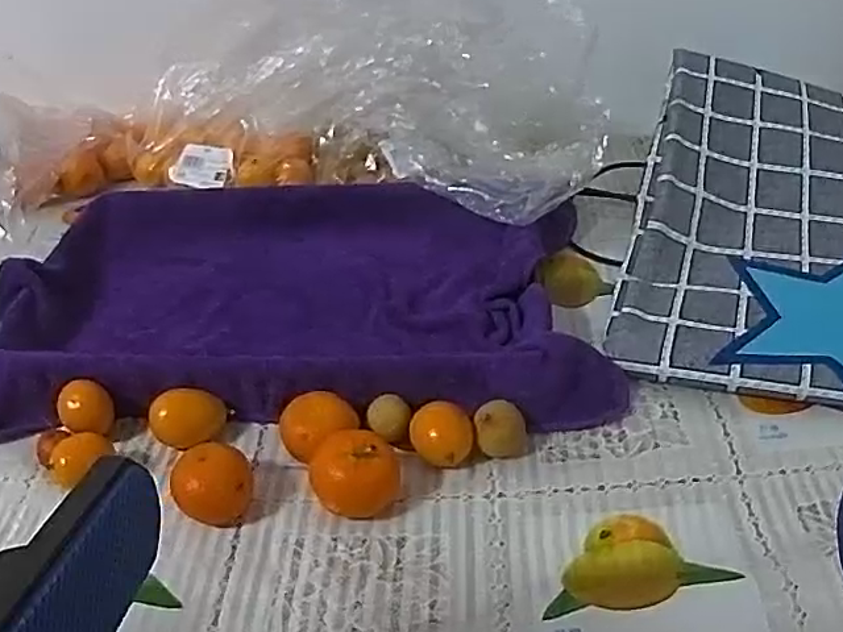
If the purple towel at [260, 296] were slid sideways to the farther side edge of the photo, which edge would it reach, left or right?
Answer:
right
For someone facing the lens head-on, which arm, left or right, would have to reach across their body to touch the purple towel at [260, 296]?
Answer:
left
